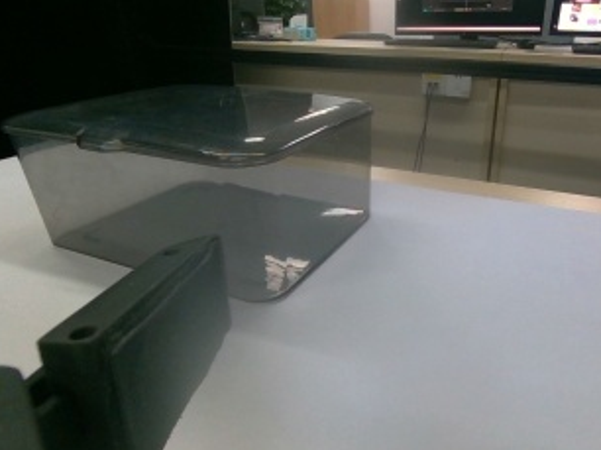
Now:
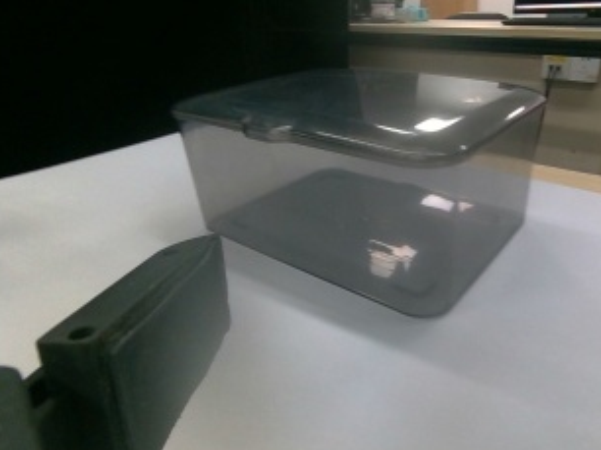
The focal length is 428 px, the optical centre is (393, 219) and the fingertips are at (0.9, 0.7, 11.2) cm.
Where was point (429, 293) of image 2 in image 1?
[267, 281]
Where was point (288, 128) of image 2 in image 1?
[121, 138]
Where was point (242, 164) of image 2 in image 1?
[89, 178]
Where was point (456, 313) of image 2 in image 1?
[294, 297]
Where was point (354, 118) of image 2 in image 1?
[186, 128]
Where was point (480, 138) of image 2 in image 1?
[297, 140]
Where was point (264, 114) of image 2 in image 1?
[99, 127]
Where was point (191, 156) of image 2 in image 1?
[28, 172]
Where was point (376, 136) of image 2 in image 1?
[201, 142]
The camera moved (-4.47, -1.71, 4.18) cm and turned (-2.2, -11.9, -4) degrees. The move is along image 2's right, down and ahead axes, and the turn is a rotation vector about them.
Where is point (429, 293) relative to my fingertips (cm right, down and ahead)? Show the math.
Match in image 1: (267, 281)
Lens distortion: small
Without the rotation = (267, 281) rotated by (2.2, 11.9, 4) degrees = (356, 257)
Shift in x = 356 − 429 = -73 px
Pixels from centre = 356 − 393 = -37 px
Depth = (focal length × move right − pixels from centre × move ahead) ÷ shift = (428 × (-4.47) − (-37) × 4.18) ÷ (-73) = (-1913.16 − (-154.66)) ÷ (-73) = -1758.5 ÷ (-73) = 24.1 cm
Right of the camera = (x − centre x) × depth ÷ focal length = (429 − 393) × 24.1 ÷ 428 = 2.0 cm
Down from the camera = (y − centre y) × depth ÷ focal length = (293 − 219) × 24.1 ÷ 428 = 4.2 cm
Offset = (right, down, depth) − fingertips = (2.0, 4.2, 24.1) − (0.9, 0.7, 11.2) = (1.1, 3.5, 12.9) cm
Between the fingers? no
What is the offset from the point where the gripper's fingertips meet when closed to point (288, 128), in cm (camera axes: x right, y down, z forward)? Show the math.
Match in image 1: (121, 138)
Lens distortion: small
Without the rotation = (121, 138) rotated by (2.2, 11.9, 4) degrees = (237, 115)
Shift in x = 237 − 288 = -51 px
Pixels from centre = 237 − 393 = -156 px
Depth = (focal length × move right − pixels from centre × move ahead) ÷ shift = (428 × (-4.47) − (-156) × 4.18) ÷ (-51) = (-1913.16 − (-652.08)) ÷ (-51) = -1261.08 ÷ (-51) = 24.7 cm
Right of the camera = (x − centre x) × depth ÷ focal length = (288 − 393) × 24.7 ÷ 428 = -6.1 cm
Down from the camera = (y − centre y) × depth ÷ focal length = (128 − 219) × 24.7 ÷ 428 = -5.3 cm
Offset = (right, down, depth) − fingertips = (-6.1, -5.3, 24.7) − (0.9, 0.7, 11.2) = (-7.0, -6.0, 13.5) cm
Between the fingers? no
